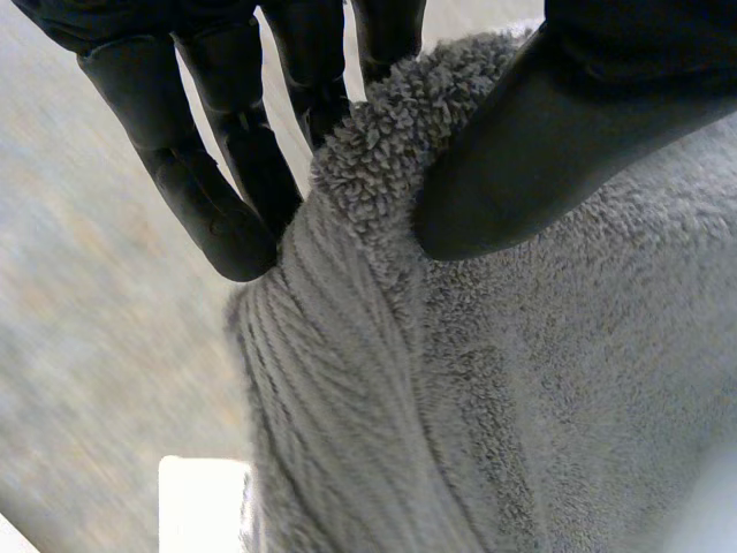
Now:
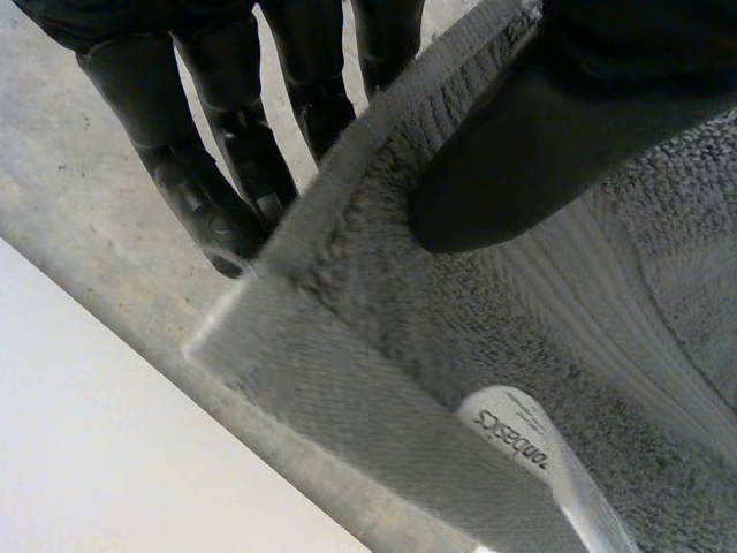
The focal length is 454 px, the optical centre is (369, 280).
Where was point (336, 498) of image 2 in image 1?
[40, 510]
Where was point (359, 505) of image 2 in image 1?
[69, 521]
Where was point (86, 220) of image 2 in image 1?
out of view
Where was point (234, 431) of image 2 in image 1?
out of view
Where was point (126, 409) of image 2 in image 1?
out of view
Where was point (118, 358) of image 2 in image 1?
out of view
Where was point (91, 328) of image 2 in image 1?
out of view
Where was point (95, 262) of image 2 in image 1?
out of view
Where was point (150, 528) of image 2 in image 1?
out of view
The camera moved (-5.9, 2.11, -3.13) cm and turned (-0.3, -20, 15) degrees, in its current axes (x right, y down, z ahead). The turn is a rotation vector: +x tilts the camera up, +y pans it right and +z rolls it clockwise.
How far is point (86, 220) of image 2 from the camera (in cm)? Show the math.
Match in image 1: out of view, so can't triangulate
Depth by eye ≈ 68.6 cm
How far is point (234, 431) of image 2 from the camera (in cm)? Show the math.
Match in image 1: out of view, so can't triangulate
Depth by eye ≈ 67.1 cm
